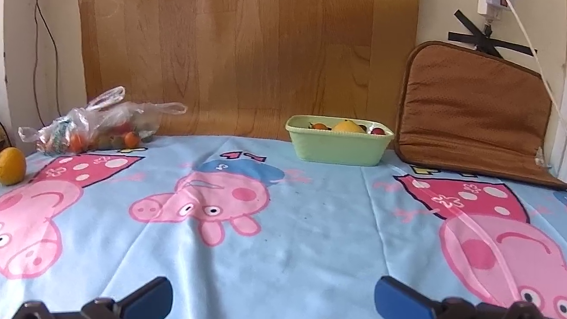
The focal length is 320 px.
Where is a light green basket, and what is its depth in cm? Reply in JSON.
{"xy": [324, 146], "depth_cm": 48.5}
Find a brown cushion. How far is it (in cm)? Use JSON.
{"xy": [473, 110], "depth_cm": 56.3}
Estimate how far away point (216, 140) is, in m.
0.60
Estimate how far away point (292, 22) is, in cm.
54.9
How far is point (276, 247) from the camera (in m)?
0.29
